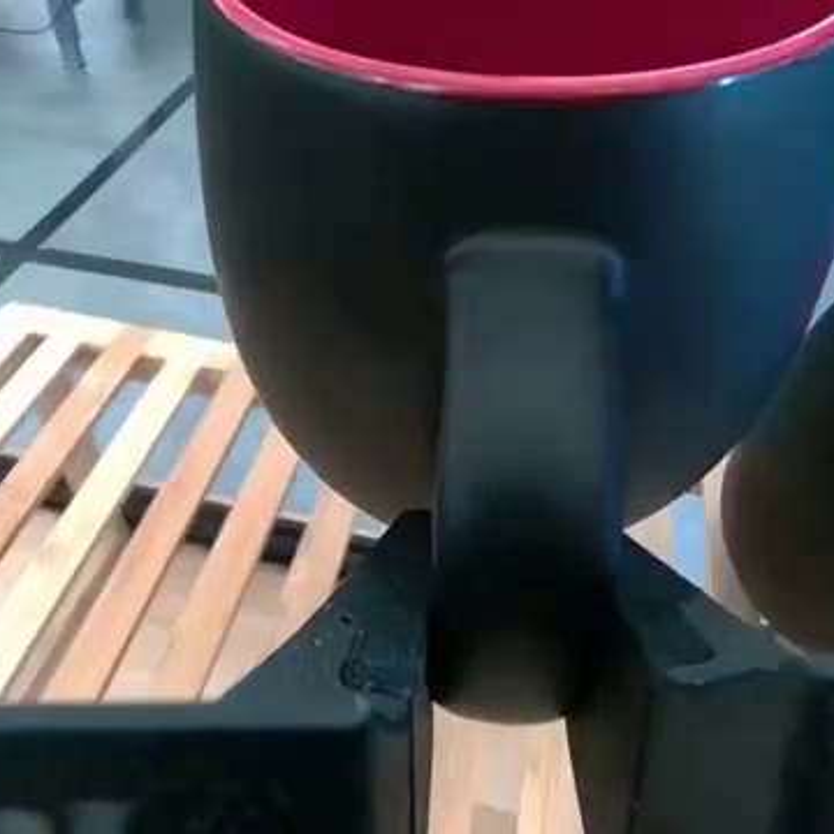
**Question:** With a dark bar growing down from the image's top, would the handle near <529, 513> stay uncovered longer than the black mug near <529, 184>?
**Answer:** yes

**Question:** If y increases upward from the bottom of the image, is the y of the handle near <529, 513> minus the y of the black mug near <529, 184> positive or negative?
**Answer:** negative

